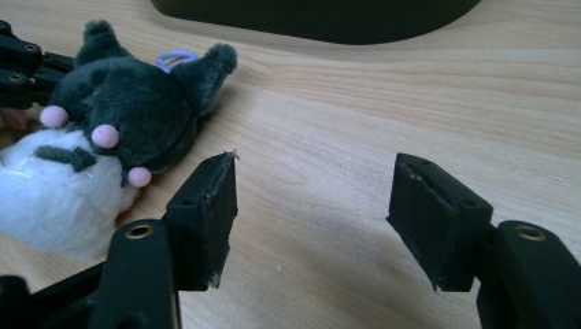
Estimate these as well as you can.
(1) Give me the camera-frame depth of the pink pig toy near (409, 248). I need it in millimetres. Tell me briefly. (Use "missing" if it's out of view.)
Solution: missing
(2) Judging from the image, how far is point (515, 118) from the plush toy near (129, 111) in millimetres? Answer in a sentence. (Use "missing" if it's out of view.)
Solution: distance from point (515, 118) to the plush toy near (129, 111) is roughly 177mm
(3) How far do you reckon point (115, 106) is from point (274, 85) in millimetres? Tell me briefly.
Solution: Taking depth into account, point (115, 106) and point (274, 85) are 86mm apart.
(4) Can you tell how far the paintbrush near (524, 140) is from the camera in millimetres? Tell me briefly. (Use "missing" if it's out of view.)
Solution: missing
